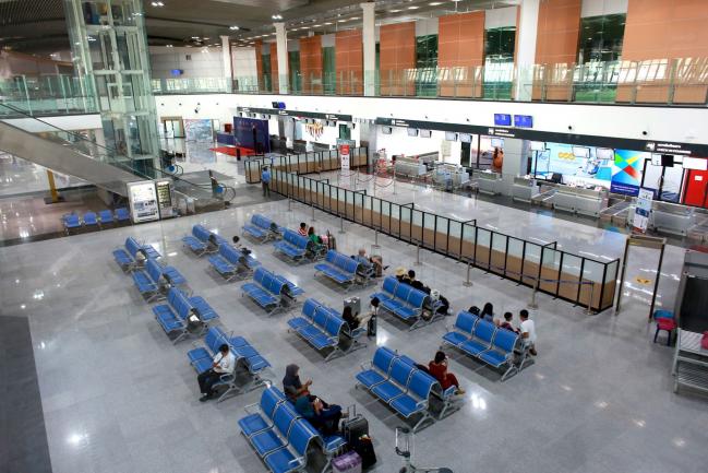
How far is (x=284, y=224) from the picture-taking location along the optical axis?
18875mm

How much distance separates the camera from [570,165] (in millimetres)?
23922

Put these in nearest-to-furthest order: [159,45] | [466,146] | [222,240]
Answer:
[222,240] → [466,146] → [159,45]

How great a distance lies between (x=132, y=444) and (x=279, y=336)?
12.5ft

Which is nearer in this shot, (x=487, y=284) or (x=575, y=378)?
(x=575, y=378)

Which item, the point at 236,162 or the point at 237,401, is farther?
the point at 236,162

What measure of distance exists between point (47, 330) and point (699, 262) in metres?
14.9

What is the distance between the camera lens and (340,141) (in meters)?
33.3

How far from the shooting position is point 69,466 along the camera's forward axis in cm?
703

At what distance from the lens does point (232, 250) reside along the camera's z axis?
45.6 ft

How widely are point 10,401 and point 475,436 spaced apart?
26.8 ft

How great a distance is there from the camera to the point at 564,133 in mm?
17953

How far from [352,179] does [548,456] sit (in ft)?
70.3

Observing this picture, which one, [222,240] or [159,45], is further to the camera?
[159,45]

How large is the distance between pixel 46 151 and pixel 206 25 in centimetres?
2264

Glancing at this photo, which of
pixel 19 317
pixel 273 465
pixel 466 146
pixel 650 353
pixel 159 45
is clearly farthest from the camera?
pixel 159 45

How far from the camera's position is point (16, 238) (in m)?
17.8

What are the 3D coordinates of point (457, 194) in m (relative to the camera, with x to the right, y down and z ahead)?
(5.19, -2.08, 23.61)

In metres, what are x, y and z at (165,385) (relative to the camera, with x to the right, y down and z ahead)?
(-3.58, 2.81, 8.94)

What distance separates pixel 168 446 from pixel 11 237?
15.0 m

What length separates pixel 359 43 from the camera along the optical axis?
3303cm

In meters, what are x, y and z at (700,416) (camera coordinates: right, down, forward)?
(5.79, 3.00, 7.87)

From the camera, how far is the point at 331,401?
8383 mm
